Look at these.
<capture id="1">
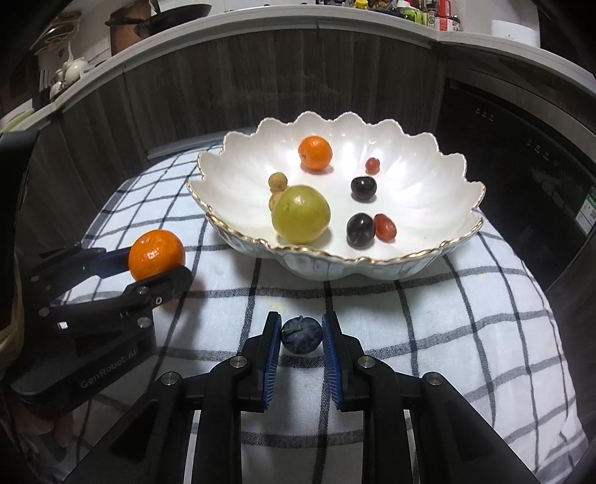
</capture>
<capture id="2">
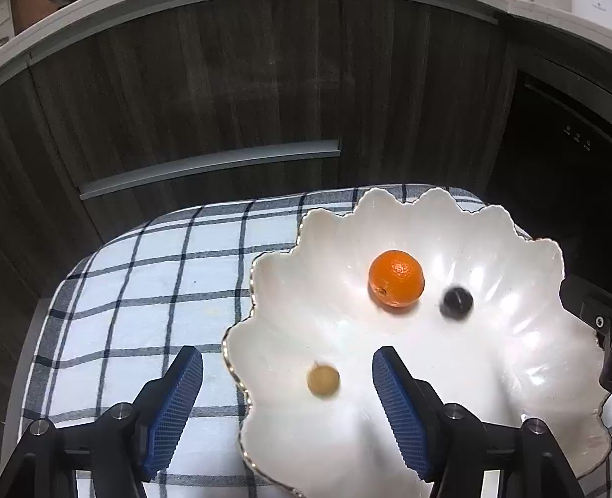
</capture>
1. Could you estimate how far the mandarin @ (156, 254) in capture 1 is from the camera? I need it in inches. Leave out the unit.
5.1
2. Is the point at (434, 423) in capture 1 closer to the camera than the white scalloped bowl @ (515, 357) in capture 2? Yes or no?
yes
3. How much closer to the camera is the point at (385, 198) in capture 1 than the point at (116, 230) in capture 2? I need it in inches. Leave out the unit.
15.4
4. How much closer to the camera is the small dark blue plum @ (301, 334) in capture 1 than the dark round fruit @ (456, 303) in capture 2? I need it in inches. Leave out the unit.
5.0
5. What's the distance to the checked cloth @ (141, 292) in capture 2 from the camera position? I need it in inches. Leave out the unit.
10.4
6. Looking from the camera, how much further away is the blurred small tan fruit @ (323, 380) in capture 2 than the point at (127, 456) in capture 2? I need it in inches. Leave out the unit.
5.6
